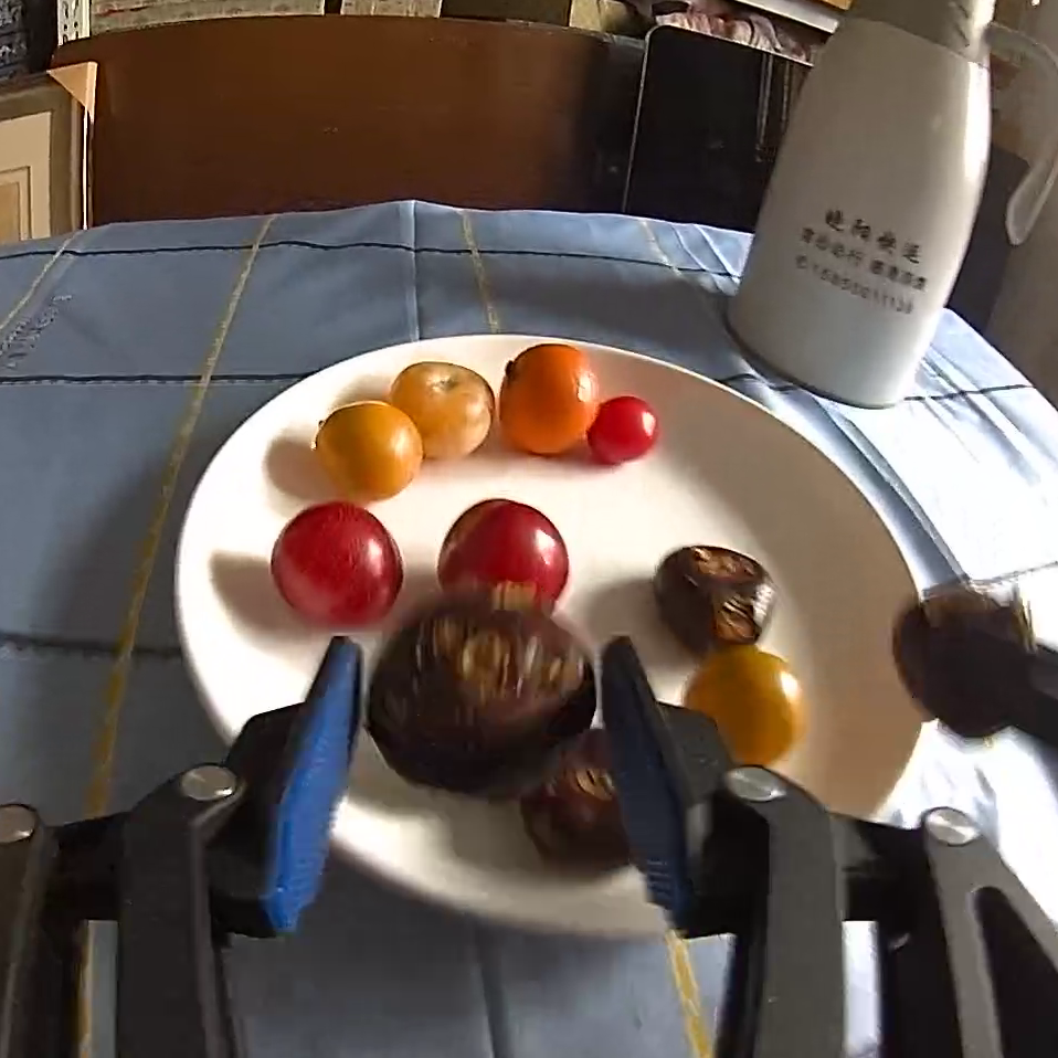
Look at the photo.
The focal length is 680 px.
Once the image is turned upside down by a half-turn rotation, is the dark brown wrinkled round fruit located at (478, 686) on the left or right of the white thermos jug?
Right.
Scanning the photo from top to bottom, which of the white thermos jug or the dark chestnut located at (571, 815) would you reach last?
The dark chestnut.
For a vector drawn from the white thermos jug to the dark chestnut in image coordinates, does its horizontal component point right or left?
Left.
Could the gripper sweep through the whole left half of the photo and hit the part of the white plate located at (730, 476)?
No.
Pushing the white plate located at (730, 476) from its right side in the image, would it travel toward the edge or the middle of the photo?
The middle.
In a top-to-bottom list of what's in the photo, would the dark brown wrinkled round fruit located at (478, 686) be placed after the white thermos jug?
Yes.
